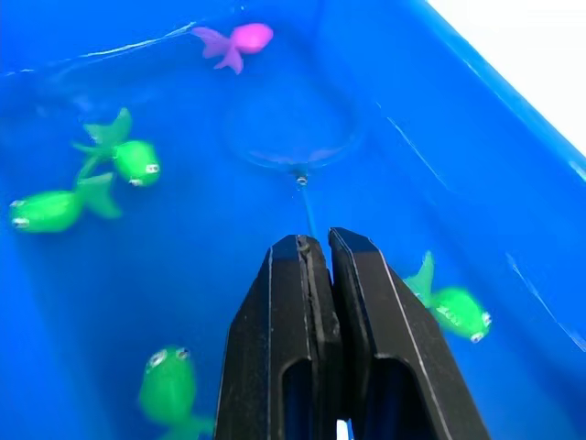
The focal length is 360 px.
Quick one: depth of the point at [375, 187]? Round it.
6 in
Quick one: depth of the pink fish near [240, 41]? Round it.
7 in
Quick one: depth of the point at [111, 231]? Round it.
6 in
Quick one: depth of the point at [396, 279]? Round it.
3 in
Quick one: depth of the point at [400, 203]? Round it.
6 in
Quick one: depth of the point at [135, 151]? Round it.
6 in
